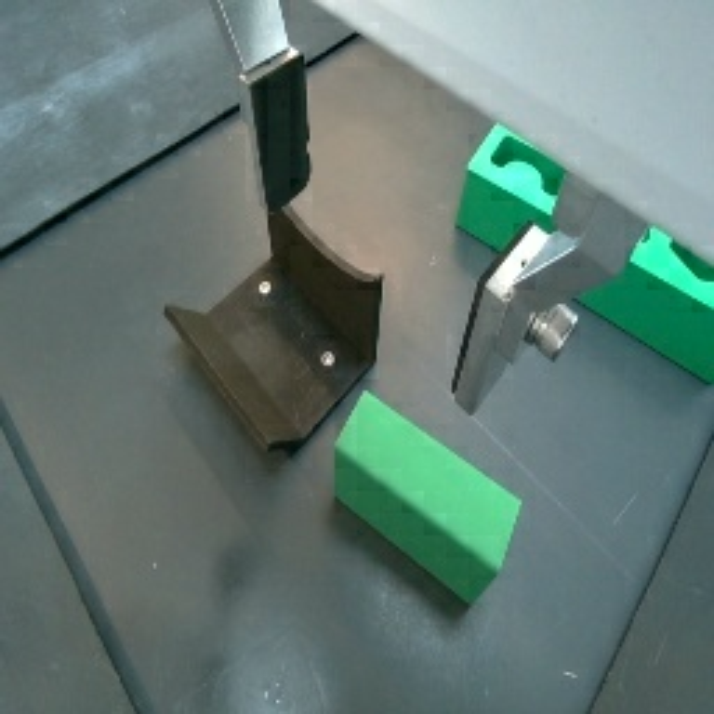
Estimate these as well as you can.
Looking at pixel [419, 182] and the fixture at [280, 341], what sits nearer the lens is the fixture at [280, 341].
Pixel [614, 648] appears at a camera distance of 25.8 cm.
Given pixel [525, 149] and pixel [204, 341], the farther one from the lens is pixel [525, 149].
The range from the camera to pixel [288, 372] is 33.1 cm.
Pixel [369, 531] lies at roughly 28.7 cm from the camera.
